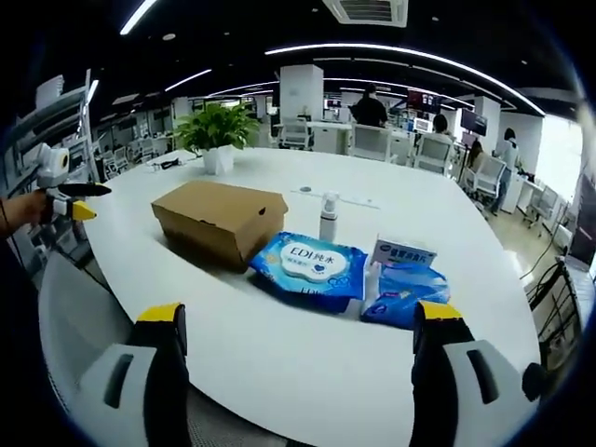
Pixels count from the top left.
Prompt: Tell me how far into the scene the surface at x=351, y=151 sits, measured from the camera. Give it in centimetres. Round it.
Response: 210 cm from the camera.

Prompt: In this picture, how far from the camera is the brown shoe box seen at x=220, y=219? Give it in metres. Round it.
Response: 0.32 m or so.

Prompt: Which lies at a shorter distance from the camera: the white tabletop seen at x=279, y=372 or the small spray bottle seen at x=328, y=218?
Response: Going with the white tabletop.

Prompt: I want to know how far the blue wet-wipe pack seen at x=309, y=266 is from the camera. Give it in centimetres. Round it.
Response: It's 30 cm away.

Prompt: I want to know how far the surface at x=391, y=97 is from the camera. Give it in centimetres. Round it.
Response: It's about 510 cm away.

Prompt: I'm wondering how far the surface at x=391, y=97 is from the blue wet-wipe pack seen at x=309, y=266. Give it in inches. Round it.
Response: 279 in or so.

